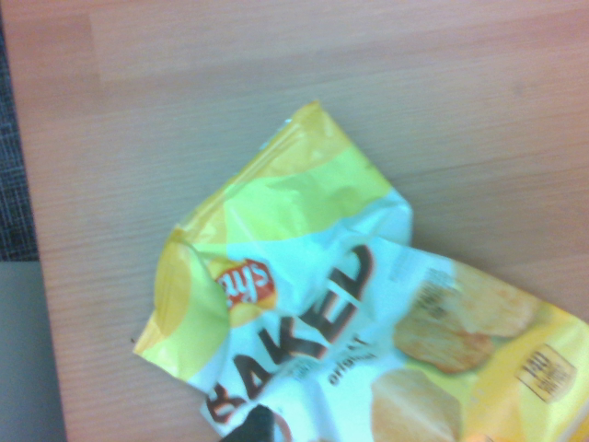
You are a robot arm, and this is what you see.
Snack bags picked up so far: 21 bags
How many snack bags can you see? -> Just one.
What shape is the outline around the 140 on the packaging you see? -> A rectangle.
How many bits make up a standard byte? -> Eight bits.
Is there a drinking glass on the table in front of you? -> No, there isn't.
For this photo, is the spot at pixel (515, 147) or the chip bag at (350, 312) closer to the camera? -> The chip bag at (350, 312)
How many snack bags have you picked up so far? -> I have picked up 21 bags so far.
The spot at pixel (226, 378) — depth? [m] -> 0.191 meters
